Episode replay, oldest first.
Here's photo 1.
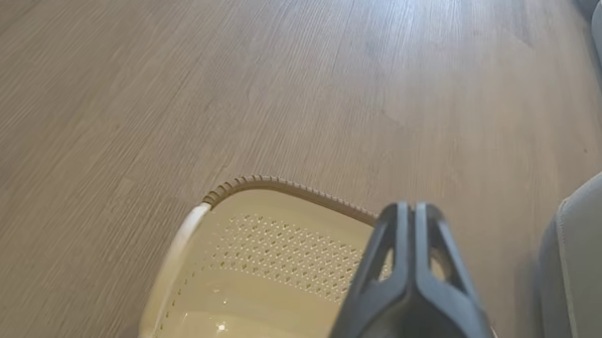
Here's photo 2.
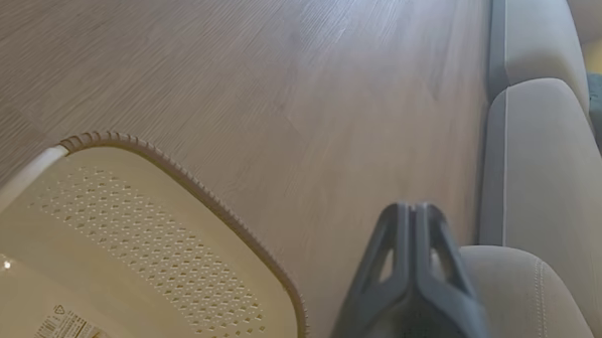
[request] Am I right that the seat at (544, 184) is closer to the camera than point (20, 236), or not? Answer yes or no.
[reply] no
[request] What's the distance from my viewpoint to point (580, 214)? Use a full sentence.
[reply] Point (580, 214) appears at a camera distance of 115.7 cm.
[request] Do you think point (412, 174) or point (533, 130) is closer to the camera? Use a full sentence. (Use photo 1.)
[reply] Comparing point (412, 174) and point (533, 130), the smaller distance from the camera belongs to point (412, 174).
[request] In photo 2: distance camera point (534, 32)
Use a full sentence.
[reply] Point (534, 32) has a depth from the camera of 183.5 cm.
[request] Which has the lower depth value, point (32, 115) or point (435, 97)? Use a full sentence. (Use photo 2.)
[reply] Between point (32, 115) and point (435, 97), the lens is nearest to point (32, 115).
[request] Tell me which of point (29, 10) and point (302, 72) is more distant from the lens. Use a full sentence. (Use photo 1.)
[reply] Of the pair point (29, 10) and point (302, 72), the one farther out is point (302, 72).
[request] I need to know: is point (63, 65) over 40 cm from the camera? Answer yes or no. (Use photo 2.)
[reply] yes
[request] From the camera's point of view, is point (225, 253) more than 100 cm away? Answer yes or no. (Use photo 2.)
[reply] no
